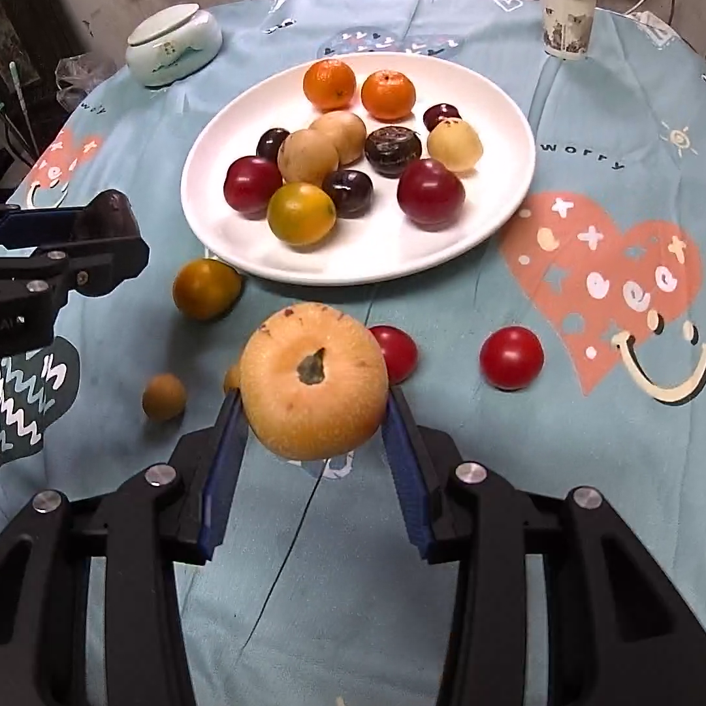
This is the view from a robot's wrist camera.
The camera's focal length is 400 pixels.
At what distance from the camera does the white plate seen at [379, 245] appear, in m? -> 0.242
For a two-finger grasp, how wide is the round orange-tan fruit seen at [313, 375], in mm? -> 41
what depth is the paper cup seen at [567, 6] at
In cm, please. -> 26.8
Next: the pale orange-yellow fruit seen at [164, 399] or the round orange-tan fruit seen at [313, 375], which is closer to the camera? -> round orange-tan fruit
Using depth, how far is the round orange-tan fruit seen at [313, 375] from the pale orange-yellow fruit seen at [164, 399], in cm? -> 14.1
